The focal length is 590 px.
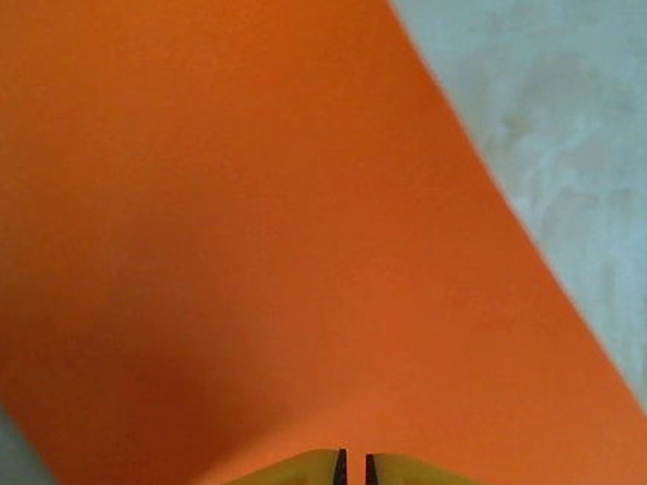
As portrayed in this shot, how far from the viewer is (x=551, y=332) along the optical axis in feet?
0.564

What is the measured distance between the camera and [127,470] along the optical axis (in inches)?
3.70

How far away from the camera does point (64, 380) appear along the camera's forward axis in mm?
88

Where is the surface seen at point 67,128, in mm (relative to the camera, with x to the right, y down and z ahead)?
(-37, -17, 88)

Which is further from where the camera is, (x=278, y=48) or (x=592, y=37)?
(x=592, y=37)

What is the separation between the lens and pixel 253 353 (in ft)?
0.352

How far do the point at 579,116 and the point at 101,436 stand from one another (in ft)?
0.522

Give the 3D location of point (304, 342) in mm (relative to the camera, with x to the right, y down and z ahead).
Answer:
(-4, 20, 114)

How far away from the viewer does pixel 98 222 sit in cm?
9.0

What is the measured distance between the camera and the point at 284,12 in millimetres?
111

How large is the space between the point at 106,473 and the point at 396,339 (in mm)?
65

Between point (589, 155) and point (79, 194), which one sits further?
point (589, 155)

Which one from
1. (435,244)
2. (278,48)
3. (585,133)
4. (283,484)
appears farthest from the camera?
(585,133)

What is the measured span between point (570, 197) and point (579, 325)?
4.1 centimetres

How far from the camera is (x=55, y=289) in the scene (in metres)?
0.088

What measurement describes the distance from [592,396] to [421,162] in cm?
11.1

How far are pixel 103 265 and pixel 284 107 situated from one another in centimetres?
4.3

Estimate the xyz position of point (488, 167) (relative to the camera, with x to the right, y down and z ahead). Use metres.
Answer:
(0.043, -0.019, 0.151)

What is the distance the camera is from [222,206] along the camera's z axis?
0.334 feet

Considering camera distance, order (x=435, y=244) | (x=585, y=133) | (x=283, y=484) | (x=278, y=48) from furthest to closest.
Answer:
(x=585, y=133)
(x=435, y=244)
(x=278, y=48)
(x=283, y=484)

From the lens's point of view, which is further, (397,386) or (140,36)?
(397,386)

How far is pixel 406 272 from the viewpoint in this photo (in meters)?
0.131

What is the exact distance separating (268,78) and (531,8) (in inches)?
3.67
